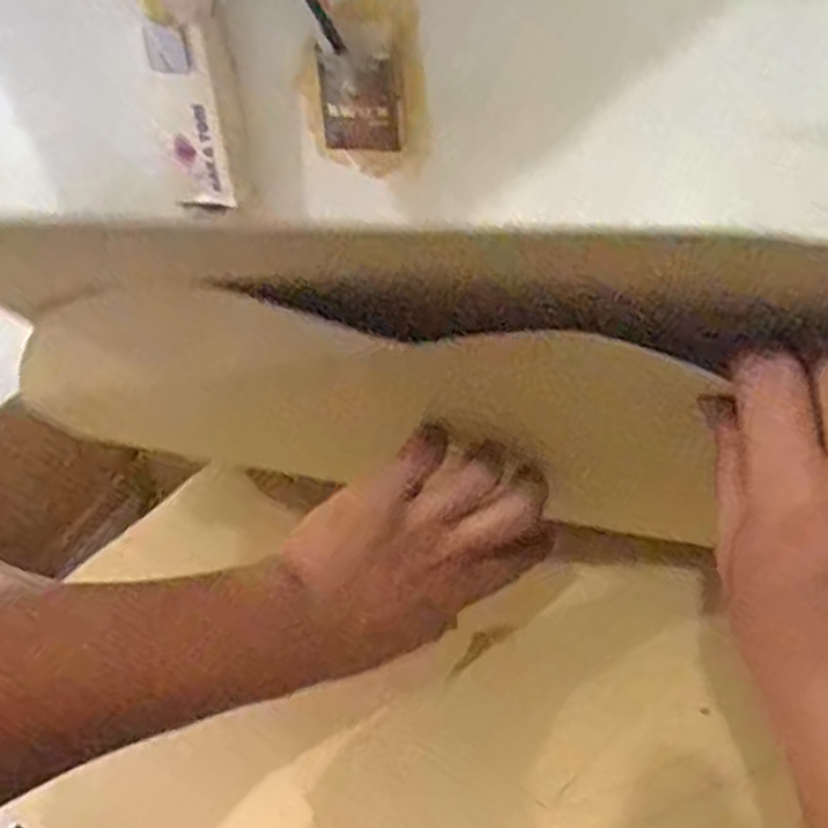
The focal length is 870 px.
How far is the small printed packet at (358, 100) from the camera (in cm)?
61.0
